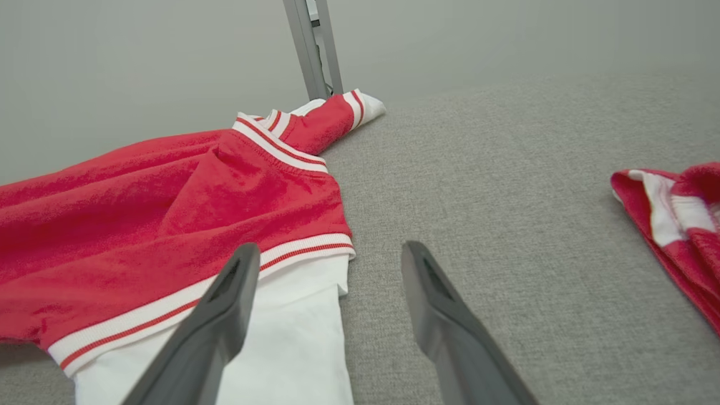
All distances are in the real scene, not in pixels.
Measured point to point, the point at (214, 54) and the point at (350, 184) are 500 mm apart.
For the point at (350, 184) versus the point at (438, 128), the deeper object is the point at (438, 128).
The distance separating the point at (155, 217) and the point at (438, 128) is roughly 231 mm.
